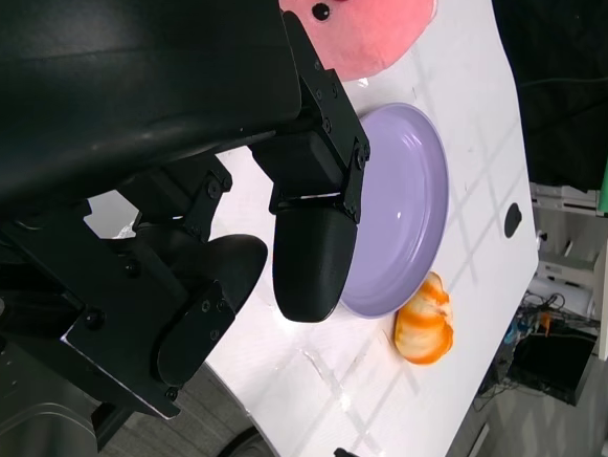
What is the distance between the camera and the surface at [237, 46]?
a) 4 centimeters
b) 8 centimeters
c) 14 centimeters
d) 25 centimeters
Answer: b)
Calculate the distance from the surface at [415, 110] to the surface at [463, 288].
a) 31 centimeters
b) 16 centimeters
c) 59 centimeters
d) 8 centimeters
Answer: a)
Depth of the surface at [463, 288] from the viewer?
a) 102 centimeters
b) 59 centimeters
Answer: b)
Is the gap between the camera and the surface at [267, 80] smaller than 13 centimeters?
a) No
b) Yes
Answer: b)
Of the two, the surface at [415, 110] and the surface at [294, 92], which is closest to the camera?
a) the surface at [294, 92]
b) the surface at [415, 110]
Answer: a)
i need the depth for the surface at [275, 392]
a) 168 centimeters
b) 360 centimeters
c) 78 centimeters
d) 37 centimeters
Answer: d)
